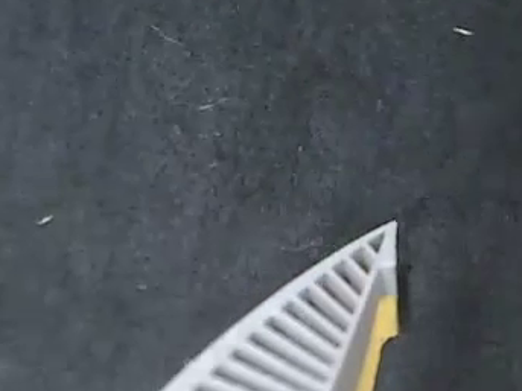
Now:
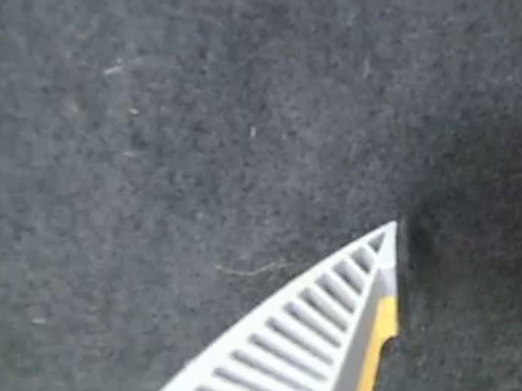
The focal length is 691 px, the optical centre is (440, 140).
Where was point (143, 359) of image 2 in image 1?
[218, 314]
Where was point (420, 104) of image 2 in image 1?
[419, 129]
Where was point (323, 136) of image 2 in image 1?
[349, 151]
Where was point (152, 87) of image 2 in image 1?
[231, 118]
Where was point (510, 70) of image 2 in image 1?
[479, 105]
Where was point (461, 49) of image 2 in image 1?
[445, 90]
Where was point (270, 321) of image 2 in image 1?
on the gripper
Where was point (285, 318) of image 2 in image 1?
on the gripper
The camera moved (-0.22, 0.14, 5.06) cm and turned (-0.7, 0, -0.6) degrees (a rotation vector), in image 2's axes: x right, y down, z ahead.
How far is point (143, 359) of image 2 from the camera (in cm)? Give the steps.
Match in image 1: (218, 314)
Lens distortion: small
With the camera's turn undone = (218, 314) rotated by (0.7, 0, 0.6) degrees = (217, 303)
Parallax in x = 217 − 143 = 74 px
Pixels from centre = 217 − 440 = -223 px
Depth = (focal length × move right − pixels from centre × move ahead) / parallax = (691 × (-0.22) − (-223) × 5.06) / 74 = (-152.02 − (-1128.38)) / 74 = 976.36 / 74 = 13.2 cm
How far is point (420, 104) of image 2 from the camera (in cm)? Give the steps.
Match in image 1: (419, 129)
Lens distortion: small
With the camera's turn undone = (419, 129) rotated by (0.7, 0, 0.6) degrees = (419, 120)
Parallax in y = 120 − 104 = 16 px
Pixels from centre = 120 − 140 = -20 px
Depth = (focal length × move down − pixels from centre × move ahead) / parallax = (691 × 0.14 − (-20) × 5.06) / 16 = (96.74 − (-101.2)) / 16 = 197.94 / 16 = 12.4 cm
